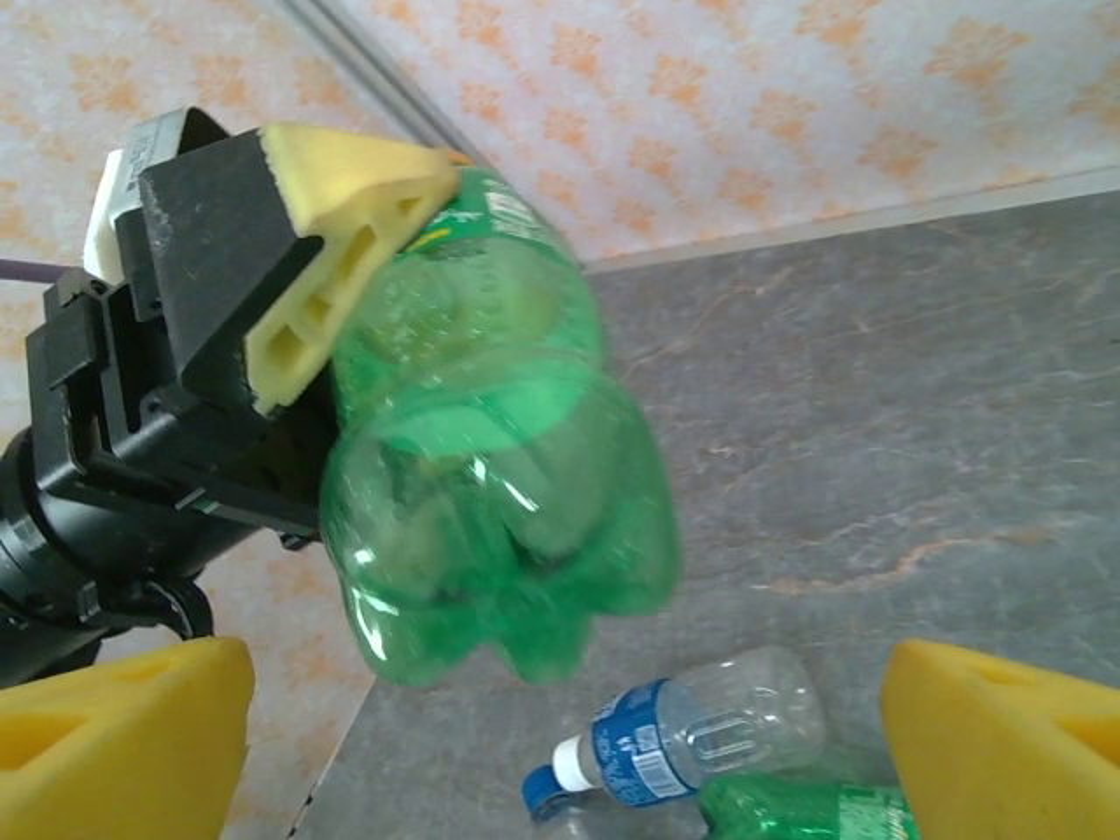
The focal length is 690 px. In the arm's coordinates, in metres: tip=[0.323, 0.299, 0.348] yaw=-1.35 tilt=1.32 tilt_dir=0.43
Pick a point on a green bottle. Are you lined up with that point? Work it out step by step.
Green bottle: at (496, 506)
Going straight down, the gripper lands: below the image
Error right in the image ≈ -0.002 m
Error up in the image ≈ 0.021 m
Image right, in the arm's axes = (cos(yaw), sin(yaw)) = (cos(-1.35), sin(-1.35)) = (0.219, -0.976)
Image up, in the arm's axes = (-sin(yaw), cos(yaw)) = (0.976, 0.219)
Move = error right × image right + error up × image up = -0.002 × (0.219, -0.976) + 0.021 × (0.976, 0.219) = (0.020, 0.007) m
New position = tip + move = (0.323, 0.299) + (0.020, 0.007) = (0.343, 0.306) m
Length of the move = √(0.020² + 0.007²) = 0.021 m
Lined up (within 0.02 m)? 0.021 ≥ 0.02, so no
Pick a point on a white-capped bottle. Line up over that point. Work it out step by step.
White-capped bottle: at (744, 713)
Going straight down, the gripper lands: below the image
Error right in the image ≈ -0.098 m
Error up in the image ≈ 0.099 m
Image right, in the arm's axes = (cos(yaw), sin(yaw)) = (cos(-1.35), sin(-1.35)) = (0.219, -0.976)
Image up, in the arm's axes = (-sin(yaw), cos(yaw)) = (0.976, 0.219)
Move = error right × image right + error up × image up = -0.098 × (0.219, -0.976) + 0.099 × (0.976, 0.219) = (0.075, 0.117) m
New position = tip + move = (0.323, 0.299) + (0.075, 0.117) = (0.398, 0.416) m
Length of the move = √(0.075² + 0.117²) = 0.139 m
Lined up to begin with (within 0.02 m)? 0.139 ≥ 0.02, so no
